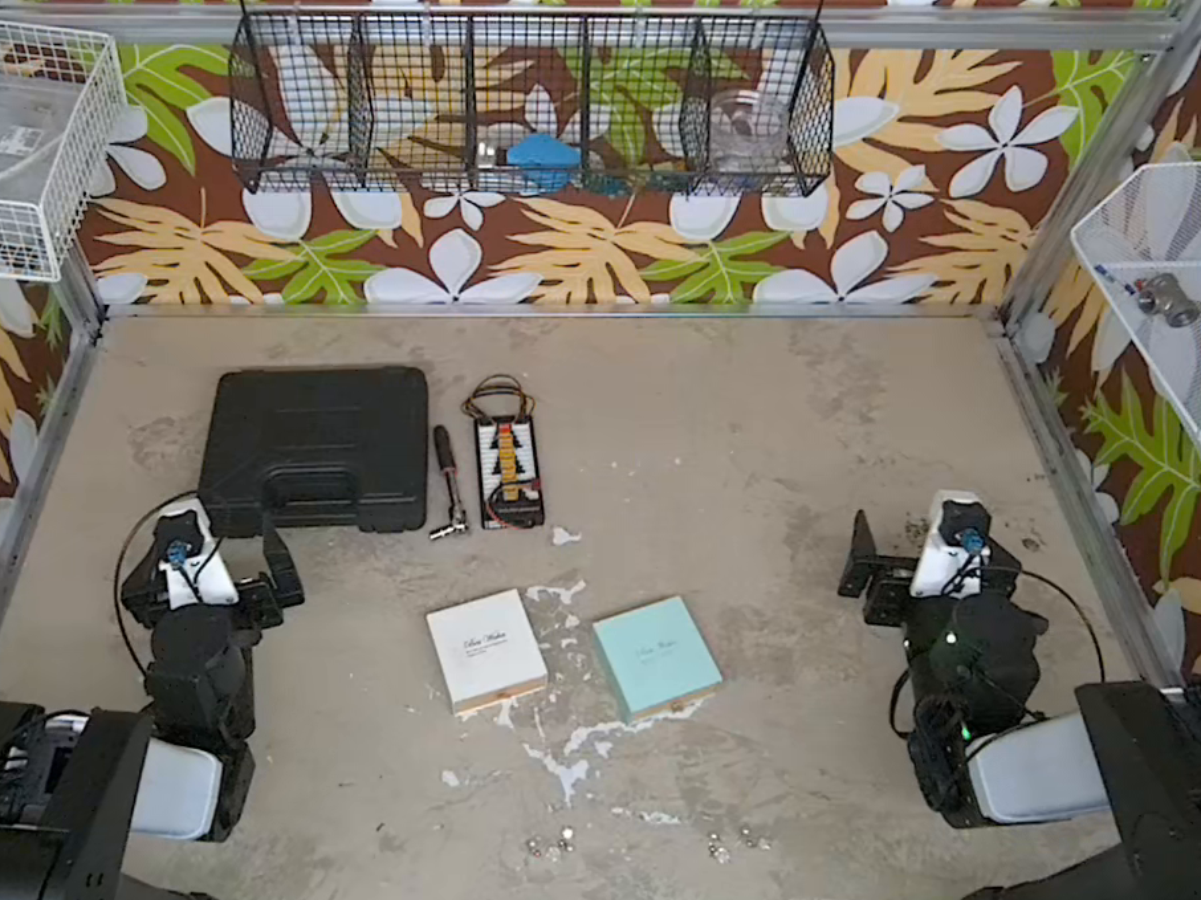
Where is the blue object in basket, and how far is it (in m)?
(548, 161), 0.965 m
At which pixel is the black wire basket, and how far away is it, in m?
(358, 84), 0.984 m
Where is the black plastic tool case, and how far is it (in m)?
(286, 446), 1.035 m
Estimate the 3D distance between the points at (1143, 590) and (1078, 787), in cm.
57.8
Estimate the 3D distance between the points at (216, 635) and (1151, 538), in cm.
94.5
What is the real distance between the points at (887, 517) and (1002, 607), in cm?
33.5
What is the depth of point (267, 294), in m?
1.260
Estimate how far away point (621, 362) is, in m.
1.187
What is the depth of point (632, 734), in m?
0.894
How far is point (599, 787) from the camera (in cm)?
86.5
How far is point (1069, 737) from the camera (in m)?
0.580
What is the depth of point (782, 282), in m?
1.244
